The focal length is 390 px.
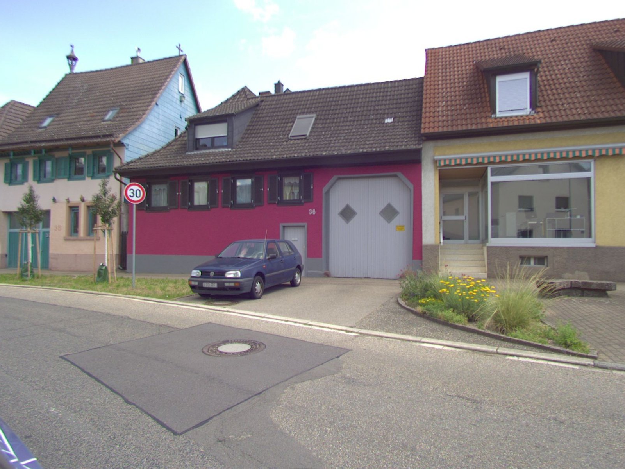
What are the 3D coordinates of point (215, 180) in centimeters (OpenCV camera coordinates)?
(-403, -216, 1604)

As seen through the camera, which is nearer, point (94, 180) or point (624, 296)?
point (624, 296)

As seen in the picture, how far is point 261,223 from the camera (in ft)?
50.5

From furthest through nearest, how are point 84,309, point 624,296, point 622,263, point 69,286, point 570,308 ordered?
1. point 69,286
2. point 622,263
3. point 624,296
4. point 84,309
5. point 570,308

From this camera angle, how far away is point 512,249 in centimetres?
1249

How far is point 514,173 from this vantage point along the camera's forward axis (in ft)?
49.1

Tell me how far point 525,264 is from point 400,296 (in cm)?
563

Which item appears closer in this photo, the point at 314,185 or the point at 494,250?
the point at 494,250

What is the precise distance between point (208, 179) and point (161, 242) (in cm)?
347

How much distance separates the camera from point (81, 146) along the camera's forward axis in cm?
1766

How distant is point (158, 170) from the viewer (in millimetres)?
16001

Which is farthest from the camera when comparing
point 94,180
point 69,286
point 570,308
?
point 94,180

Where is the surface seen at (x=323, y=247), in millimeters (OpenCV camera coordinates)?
(413, 489, 14548)

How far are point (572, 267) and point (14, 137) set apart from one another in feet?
88.0

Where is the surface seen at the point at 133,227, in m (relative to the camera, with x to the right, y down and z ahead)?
(-8.07, -0.32, 17.38)

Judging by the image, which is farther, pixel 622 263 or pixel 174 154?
pixel 174 154

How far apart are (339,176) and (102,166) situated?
478 inches

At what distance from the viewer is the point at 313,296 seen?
977 centimetres

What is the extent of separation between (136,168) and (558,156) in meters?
15.7

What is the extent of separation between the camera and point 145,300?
9.43m

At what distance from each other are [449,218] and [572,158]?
4424 millimetres

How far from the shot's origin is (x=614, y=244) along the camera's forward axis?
1171cm

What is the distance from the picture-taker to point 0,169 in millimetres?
20410
